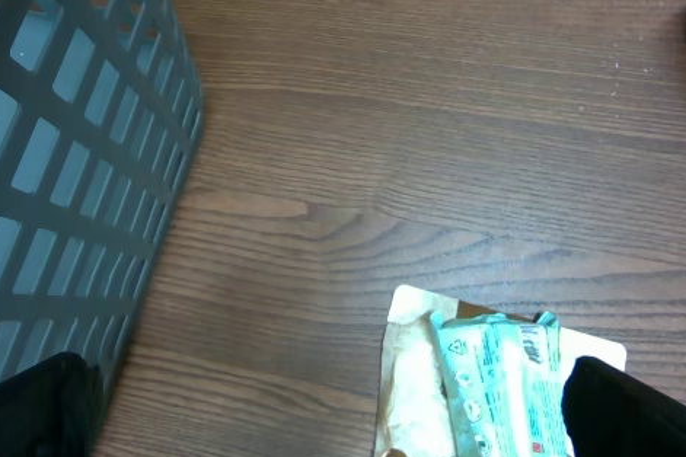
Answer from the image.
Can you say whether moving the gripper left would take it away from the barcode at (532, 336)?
yes
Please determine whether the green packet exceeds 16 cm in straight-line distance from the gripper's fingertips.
yes
